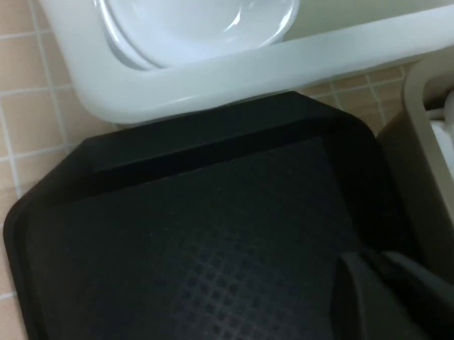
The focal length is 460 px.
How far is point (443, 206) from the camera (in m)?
0.309
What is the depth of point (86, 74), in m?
0.213
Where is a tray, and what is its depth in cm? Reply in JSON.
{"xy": [198, 230], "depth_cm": 35.0}
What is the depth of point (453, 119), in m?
0.350
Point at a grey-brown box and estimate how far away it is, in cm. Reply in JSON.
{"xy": [421, 143], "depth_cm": 30.9}
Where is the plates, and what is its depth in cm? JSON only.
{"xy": [198, 11], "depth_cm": 33.6}
